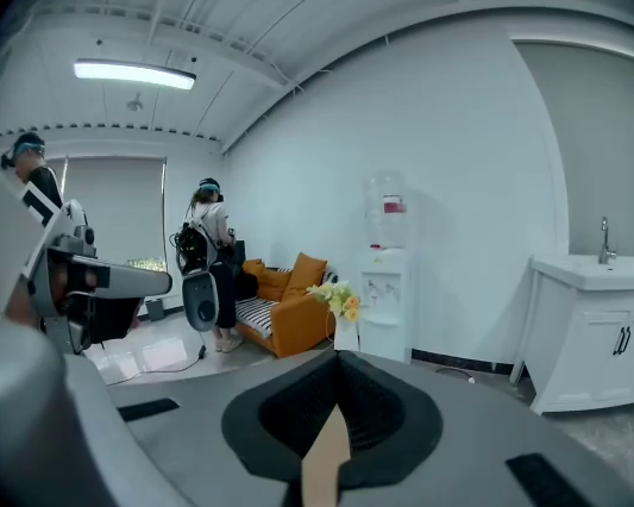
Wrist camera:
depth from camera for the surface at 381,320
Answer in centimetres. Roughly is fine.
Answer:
97 centimetres.
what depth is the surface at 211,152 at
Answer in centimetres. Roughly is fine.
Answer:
293 centimetres.
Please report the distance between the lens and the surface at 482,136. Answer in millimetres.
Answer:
723 millimetres.
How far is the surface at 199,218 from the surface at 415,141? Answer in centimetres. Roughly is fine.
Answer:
167 centimetres.
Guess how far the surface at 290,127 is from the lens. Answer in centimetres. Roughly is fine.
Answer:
184 centimetres.
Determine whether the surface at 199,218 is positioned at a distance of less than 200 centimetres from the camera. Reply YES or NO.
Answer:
YES.
